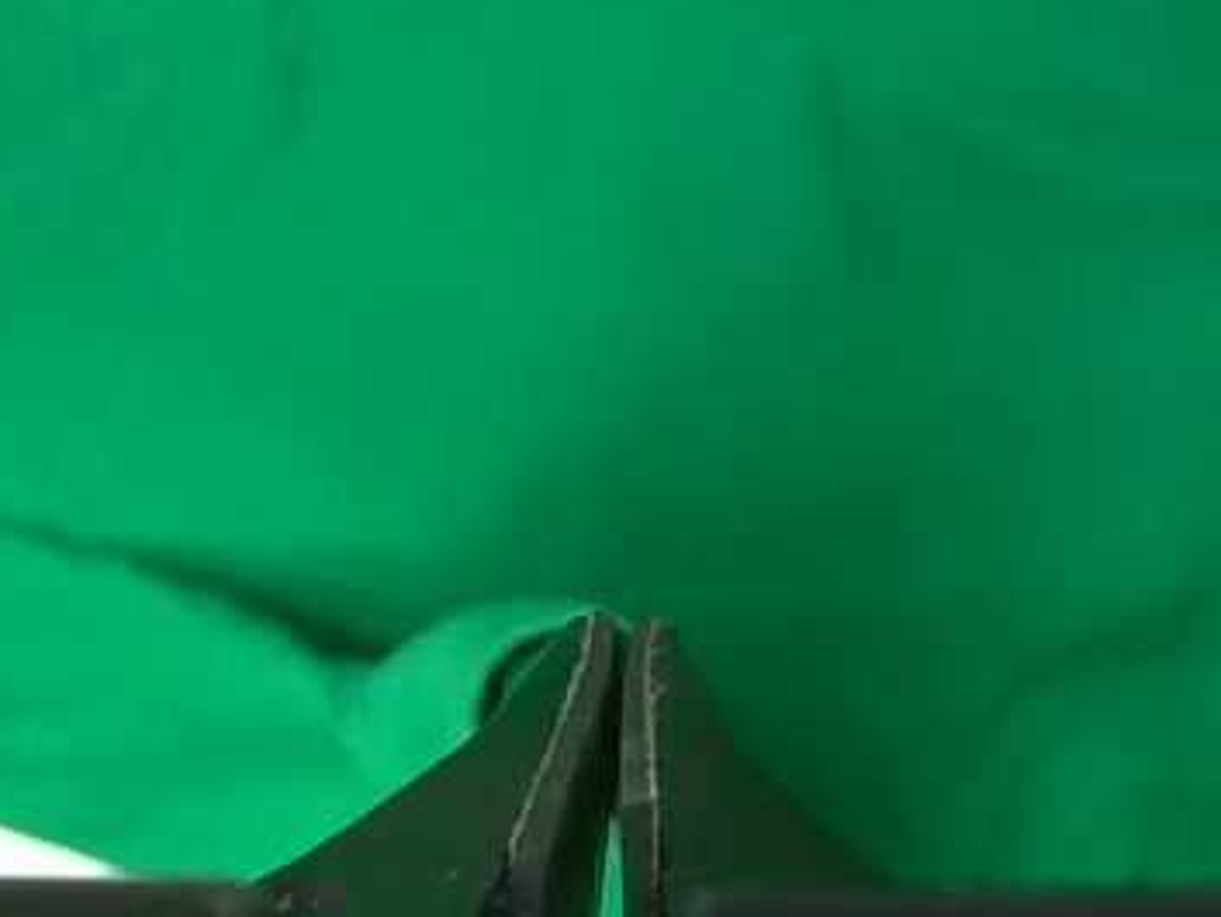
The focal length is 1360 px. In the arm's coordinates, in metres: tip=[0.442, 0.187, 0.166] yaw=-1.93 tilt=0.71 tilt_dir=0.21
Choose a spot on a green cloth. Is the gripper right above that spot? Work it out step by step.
Green cloth: at (911, 185)
Where the gripper would land: (949, 385)
Gap right in the picture ≈ -0.010 m
Gap up in the picture ≈ 0.040 m
Picture right, in the arm's axes = (cos(yaw), sin(yaw)) = (cos(-1.93), sin(-1.93)) = (-0.352, -0.936)
Picture up, in the arm's axes = (-sin(yaw), cos(yaw)) = (0.936, -0.352)
Move = gap right × picture right + gap up × picture up = -0.010 × (-0.352, -0.936) + 0.040 × (0.936, -0.352) = (0.041, -0.005) m
Target = tip + move = (0.442, 0.187) + (0.041, -0.005) = (0.483, 0.182) m
Length of the move = √(0.041² + (-0.005)²) = 0.041 m
Lined up (within 0.02 m)? 0.041 ≥ 0.02, so no
